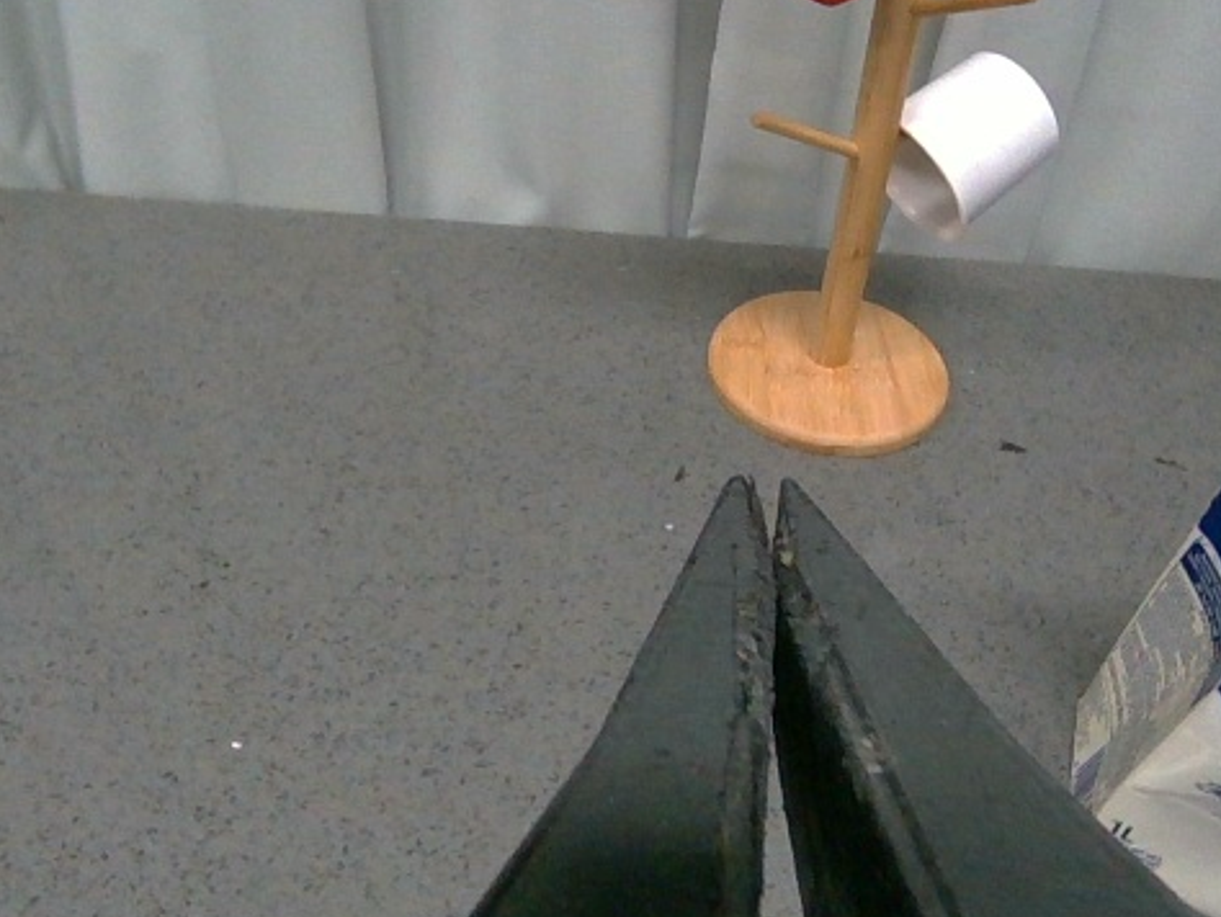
<question>is the cup @ (977,130) thinner than 10 cm across
(A) Yes
(B) No</question>
<answer>A</answer>
<question>Actual length of the cup @ (977,130), please.
(A) 9.2 cm
(B) 6.4 cm</question>
<answer>A</answer>
